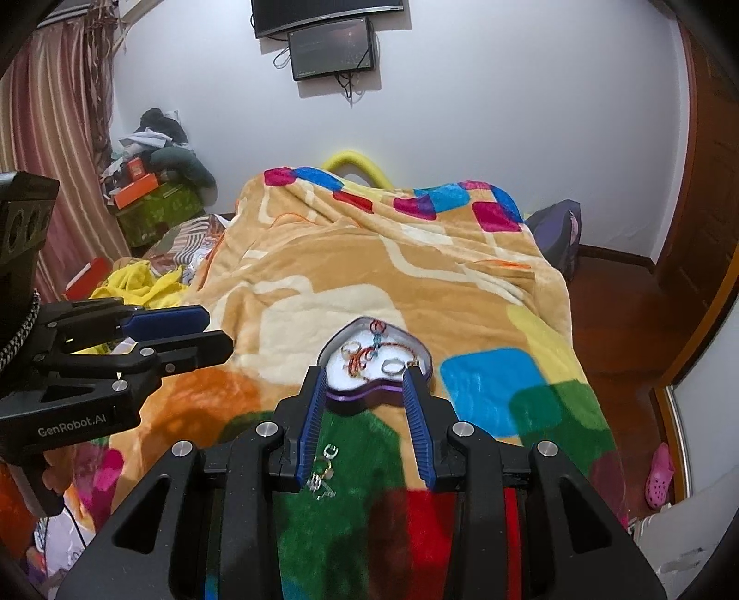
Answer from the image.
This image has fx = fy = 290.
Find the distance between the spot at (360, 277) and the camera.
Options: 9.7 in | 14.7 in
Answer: 14.7 in
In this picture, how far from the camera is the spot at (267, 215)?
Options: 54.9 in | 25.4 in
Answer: 25.4 in
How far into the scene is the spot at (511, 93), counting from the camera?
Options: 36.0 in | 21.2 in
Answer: 36.0 in
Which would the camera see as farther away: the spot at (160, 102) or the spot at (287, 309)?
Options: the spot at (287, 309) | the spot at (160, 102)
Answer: the spot at (160, 102)
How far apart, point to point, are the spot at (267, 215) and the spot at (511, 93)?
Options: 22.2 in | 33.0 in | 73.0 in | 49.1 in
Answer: 49.1 in
